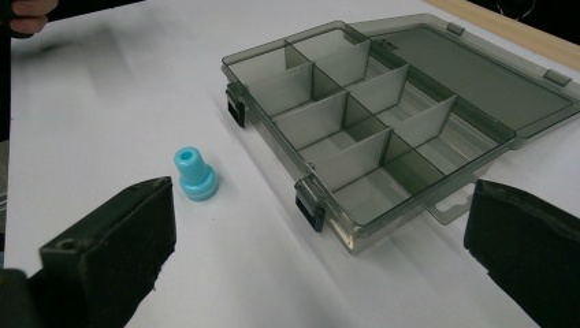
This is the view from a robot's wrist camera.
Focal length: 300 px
<question>Out of the small blue plastic spool and the smoky translucent plastic compartment box, which is closer in?
A) the small blue plastic spool
B) the smoky translucent plastic compartment box</question>
<answer>A</answer>
<question>Not the length, the width: how wide is the small blue plastic spool?
A) 22 millimeters
B) 40 millimeters</question>
<answer>A</answer>
<question>Can u tell how long the small blue plastic spool is
A) 28 millimeters
B) 40 millimeters
C) 20 millimeters
D) 58 millimeters</question>
<answer>B</answer>
